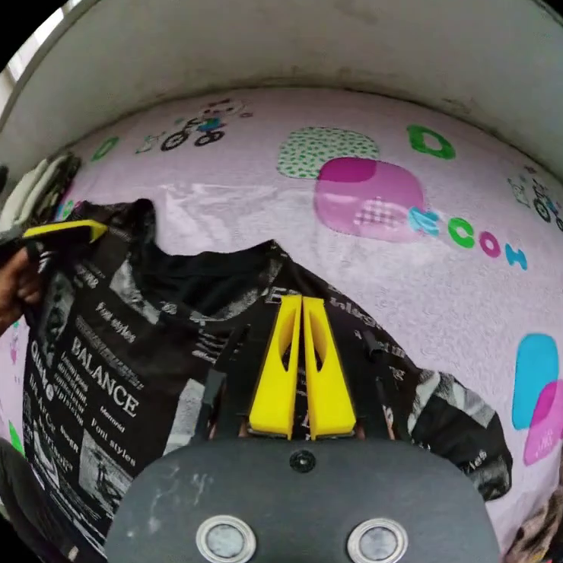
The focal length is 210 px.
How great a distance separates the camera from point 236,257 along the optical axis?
0.706 feet

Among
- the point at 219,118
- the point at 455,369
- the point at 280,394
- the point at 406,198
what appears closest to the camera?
the point at 280,394

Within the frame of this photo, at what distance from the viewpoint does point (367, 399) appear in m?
0.060

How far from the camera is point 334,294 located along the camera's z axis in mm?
182

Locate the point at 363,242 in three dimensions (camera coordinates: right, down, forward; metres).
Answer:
(0.086, -0.042, 0.212)

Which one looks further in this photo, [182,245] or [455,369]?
[182,245]

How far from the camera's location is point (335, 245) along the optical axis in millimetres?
215

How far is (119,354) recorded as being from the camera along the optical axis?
196 millimetres

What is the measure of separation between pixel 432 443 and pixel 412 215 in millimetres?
244

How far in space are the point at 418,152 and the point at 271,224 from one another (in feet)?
0.848

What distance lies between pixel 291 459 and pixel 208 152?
0.373 metres

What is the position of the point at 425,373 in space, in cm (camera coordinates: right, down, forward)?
(12.6, 8.0, 14.9)

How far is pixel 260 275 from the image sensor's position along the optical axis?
0.203m

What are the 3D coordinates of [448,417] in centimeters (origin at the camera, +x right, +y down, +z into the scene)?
(14.9, 12.2, 12.9)

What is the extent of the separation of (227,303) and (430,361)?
0.675ft

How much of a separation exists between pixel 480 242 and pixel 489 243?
18 millimetres

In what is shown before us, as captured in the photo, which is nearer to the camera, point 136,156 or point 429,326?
point 429,326

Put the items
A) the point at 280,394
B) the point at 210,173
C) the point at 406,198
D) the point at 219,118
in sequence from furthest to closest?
the point at 219,118 > the point at 210,173 > the point at 406,198 > the point at 280,394

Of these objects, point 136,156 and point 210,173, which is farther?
point 136,156

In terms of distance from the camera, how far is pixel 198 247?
234 mm

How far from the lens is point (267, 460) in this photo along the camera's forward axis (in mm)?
40

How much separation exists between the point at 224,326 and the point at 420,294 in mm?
194

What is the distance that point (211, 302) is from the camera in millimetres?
201
